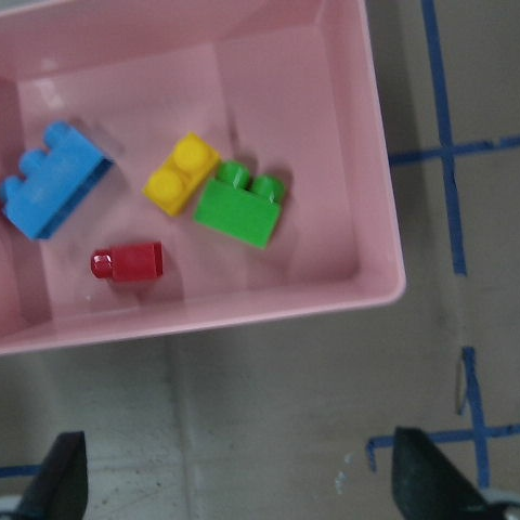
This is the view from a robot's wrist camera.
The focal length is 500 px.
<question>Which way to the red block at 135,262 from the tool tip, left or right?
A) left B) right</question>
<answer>A) left</answer>
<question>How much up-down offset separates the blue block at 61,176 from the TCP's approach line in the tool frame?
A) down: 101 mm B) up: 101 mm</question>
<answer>B) up: 101 mm</answer>
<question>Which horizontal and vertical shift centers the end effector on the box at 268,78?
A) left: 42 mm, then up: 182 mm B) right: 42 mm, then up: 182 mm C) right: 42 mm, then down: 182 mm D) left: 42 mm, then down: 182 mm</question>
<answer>B) right: 42 mm, then up: 182 mm</answer>
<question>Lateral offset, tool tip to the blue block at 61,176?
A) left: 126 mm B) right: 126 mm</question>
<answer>A) left: 126 mm</answer>
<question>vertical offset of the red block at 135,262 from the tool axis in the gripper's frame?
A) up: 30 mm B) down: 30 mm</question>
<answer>A) up: 30 mm</answer>
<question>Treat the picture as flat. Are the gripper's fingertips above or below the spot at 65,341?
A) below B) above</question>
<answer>A) below</answer>
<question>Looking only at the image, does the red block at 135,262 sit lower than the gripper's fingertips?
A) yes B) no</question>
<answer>B) no</answer>
